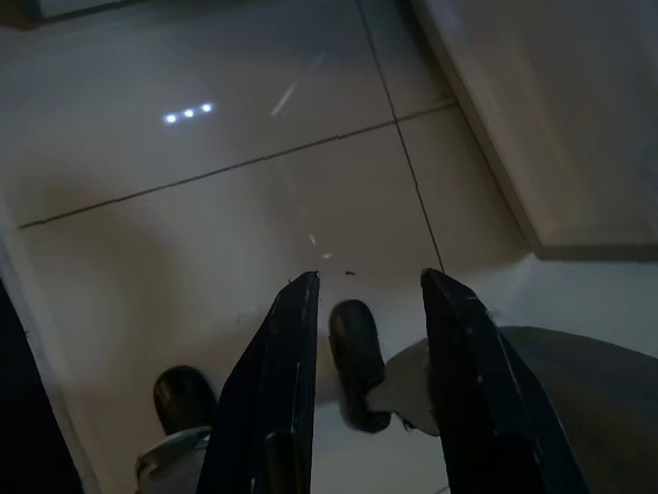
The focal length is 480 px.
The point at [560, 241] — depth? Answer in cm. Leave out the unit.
68.6
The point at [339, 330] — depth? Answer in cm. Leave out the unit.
69.6
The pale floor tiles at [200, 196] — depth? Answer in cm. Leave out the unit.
66.4
